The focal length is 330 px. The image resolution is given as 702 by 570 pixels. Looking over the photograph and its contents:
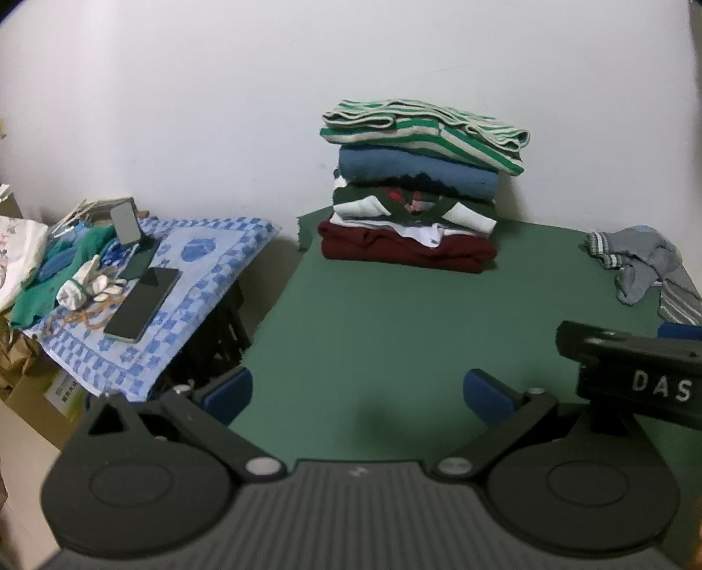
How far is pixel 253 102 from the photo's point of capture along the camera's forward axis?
1.793 feet

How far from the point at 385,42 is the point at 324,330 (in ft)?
1.601

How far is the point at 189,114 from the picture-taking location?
0.574m

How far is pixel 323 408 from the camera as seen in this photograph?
31.8cm

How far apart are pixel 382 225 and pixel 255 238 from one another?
268 millimetres

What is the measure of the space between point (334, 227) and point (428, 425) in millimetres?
309

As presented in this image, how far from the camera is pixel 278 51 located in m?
0.471

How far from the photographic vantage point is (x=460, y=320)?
1.331 ft

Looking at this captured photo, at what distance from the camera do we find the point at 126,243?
1.771 ft

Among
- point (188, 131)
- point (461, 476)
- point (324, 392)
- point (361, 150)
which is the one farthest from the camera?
point (188, 131)

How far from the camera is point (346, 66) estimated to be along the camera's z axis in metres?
0.479

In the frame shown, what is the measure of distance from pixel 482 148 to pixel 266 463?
41.4 cm

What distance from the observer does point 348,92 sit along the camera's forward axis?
0.512 metres

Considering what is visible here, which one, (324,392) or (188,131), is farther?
(188,131)

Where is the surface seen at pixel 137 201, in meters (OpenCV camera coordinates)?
(-0.621, -0.258, 0.748)

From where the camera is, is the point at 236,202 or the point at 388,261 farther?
the point at 236,202

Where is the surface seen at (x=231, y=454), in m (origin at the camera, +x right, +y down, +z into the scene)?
(-0.028, 0.036, 0.063)

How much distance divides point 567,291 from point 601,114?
361 mm

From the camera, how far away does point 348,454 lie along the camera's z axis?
281 mm

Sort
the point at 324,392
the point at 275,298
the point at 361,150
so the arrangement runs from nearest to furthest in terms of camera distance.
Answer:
the point at 324,392 → the point at 361,150 → the point at 275,298

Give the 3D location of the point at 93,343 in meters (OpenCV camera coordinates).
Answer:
(-0.422, 0.082, 0.392)

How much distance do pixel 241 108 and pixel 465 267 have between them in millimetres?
527
